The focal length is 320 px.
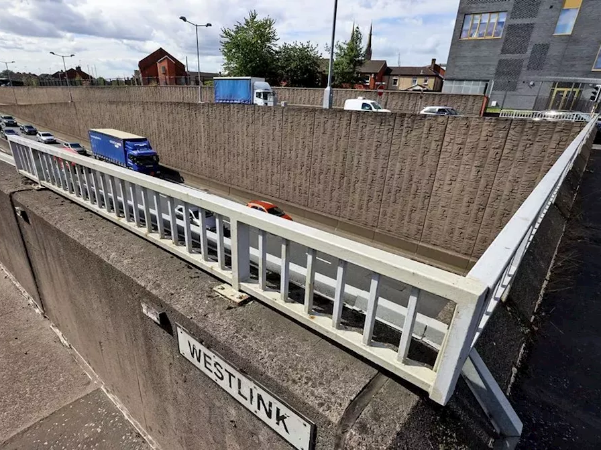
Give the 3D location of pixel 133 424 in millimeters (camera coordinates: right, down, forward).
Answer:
(-1769, 2106, 3284)

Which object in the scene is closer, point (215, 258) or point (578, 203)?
point (215, 258)

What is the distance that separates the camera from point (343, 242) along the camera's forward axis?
1612 millimetres

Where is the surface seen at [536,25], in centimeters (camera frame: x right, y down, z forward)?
(2319, -1973, 3205)

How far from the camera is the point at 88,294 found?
123 inches

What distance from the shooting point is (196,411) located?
2.26 m

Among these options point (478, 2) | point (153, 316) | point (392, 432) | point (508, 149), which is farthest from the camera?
point (478, 2)

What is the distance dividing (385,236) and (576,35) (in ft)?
119

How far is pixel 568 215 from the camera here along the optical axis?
257 inches

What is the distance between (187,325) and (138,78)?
61642mm

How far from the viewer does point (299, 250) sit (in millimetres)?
11058

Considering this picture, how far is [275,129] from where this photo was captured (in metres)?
13.2

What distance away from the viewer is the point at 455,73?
36.2 m

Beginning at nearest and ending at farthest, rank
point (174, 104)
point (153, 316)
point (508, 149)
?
point (153, 316), point (508, 149), point (174, 104)

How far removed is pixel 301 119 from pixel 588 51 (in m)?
35.8

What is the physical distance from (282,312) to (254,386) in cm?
46

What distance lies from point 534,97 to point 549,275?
3830 cm

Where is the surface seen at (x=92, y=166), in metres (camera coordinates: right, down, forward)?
(-2.13, -0.60, 3.17)

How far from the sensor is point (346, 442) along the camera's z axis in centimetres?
136

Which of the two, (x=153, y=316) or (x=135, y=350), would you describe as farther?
(x=135, y=350)

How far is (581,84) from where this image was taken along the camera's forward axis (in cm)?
3150

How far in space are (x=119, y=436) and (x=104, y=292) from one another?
158 cm

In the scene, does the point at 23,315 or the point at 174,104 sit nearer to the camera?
the point at 23,315
